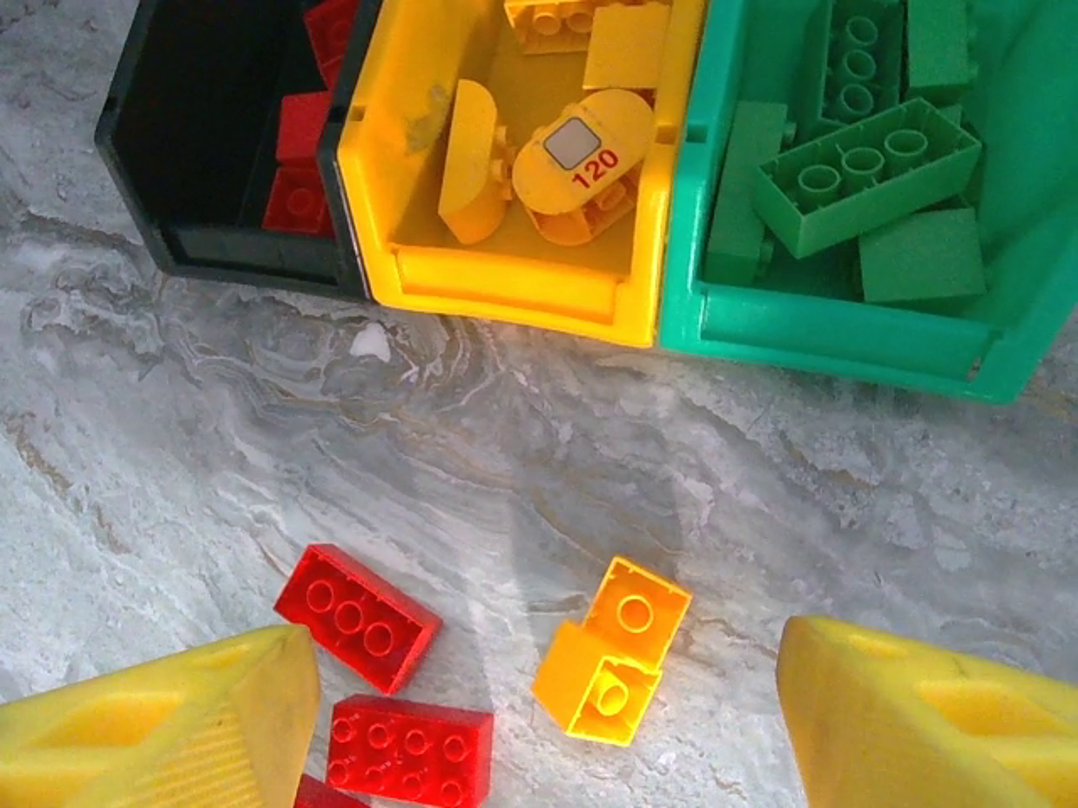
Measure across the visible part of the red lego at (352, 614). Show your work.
Actual size ≈ 6.7 cm
Opposite edges: (293, 574), (420, 661)
Size in pixels = √((420 − 293)² + (661 − 574)²) = 154 px
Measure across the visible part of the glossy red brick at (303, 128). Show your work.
Actual size ≈ 3.3 cm
Opposite edges: (299, 164), (307, 94)
Size in pixels = √((307 − 299)² + (164 − 94)²) = 70 px
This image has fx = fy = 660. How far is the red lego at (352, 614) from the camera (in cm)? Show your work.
Distance from the camera = focal length × actual size ÷ size in pixels = 660 × 6.7 ÷ 154 = 28.7 cm
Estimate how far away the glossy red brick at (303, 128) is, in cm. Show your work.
Distance from the camera = focal length × actual size ÷ size in pixels = 660 × 3.3 ÷ 70 = 31.1 cm
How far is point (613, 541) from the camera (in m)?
0.27
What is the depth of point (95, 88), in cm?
39.3
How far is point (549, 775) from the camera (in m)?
0.26
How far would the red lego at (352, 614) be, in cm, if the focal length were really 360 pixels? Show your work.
Distance from the camera = focal length × actual size ÷ size in pixels = 360 × 6.7 ÷ 154 = 15.7 cm
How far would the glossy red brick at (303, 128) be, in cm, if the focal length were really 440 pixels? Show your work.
Distance from the camera = focal length × actual size ÷ size in pixels = 440 × 3.3 ÷ 70 = 20.7 cm
